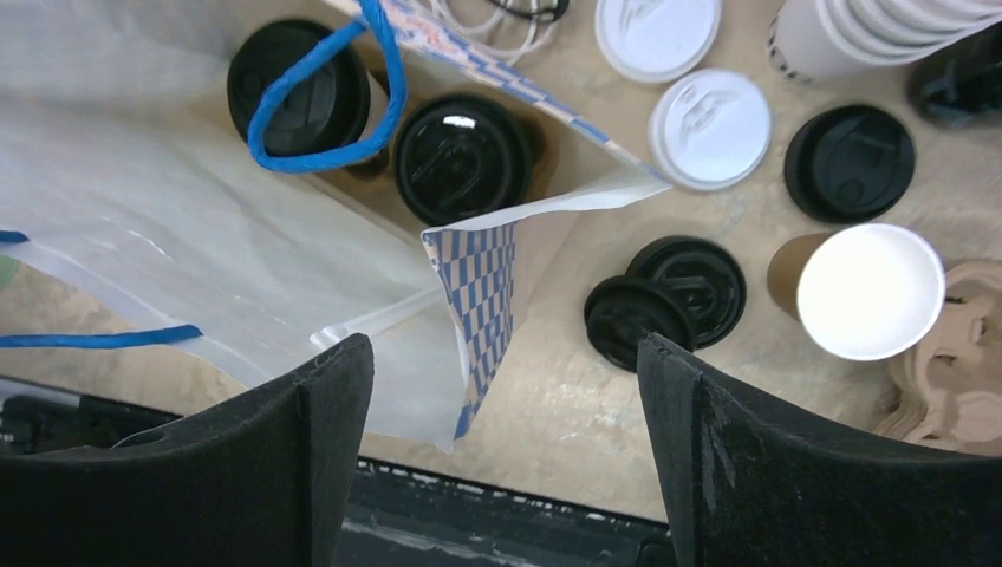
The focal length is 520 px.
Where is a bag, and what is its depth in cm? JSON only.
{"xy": [280, 233], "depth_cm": 30.7}
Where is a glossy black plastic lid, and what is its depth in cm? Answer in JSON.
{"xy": [683, 262], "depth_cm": 38.0}
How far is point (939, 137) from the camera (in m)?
0.39
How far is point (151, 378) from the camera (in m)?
0.48
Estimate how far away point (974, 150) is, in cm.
38.7
